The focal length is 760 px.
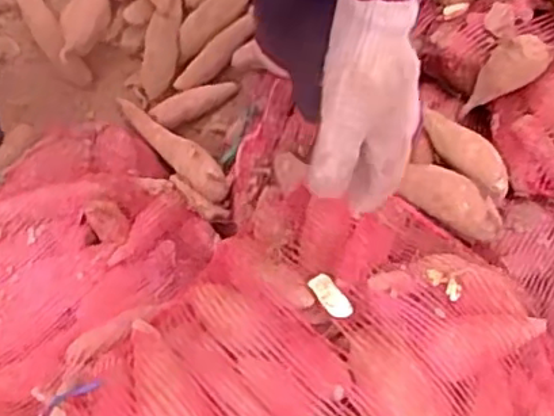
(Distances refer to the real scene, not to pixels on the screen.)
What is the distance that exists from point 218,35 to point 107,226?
0.330 metres

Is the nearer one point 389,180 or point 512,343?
point 389,180

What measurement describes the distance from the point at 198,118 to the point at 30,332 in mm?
366

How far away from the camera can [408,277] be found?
2.264 ft

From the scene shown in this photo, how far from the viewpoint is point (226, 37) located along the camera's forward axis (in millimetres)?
1026

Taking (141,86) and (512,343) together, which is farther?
(141,86)

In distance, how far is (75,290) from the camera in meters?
0.812

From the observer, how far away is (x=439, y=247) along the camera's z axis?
2.484 ft

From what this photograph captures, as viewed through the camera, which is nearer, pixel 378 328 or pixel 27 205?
pixel 378 328

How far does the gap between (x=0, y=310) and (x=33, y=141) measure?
0.746 ft

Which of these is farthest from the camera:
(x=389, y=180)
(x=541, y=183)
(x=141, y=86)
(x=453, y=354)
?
(x=141, y=86)

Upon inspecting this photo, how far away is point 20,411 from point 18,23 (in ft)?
1.866

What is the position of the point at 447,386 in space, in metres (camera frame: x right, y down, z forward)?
(0.150, 0.157, 0.662)

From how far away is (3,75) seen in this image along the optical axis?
107.6 cm

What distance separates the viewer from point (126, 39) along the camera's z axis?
1.025m

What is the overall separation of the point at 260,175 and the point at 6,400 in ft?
1.200

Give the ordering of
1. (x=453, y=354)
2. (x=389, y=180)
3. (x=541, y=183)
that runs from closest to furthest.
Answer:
(x=389, y=180) → (x=453, y=354) → (x=541, y=183)

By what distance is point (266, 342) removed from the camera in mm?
693

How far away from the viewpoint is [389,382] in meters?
0.648

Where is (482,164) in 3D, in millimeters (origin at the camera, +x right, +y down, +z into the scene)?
(221, -47, 803)

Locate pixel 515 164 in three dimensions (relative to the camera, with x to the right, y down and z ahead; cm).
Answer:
(25.8, -4.7, 80.8)

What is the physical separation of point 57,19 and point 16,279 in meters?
0.418

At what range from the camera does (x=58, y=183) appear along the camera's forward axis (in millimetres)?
871
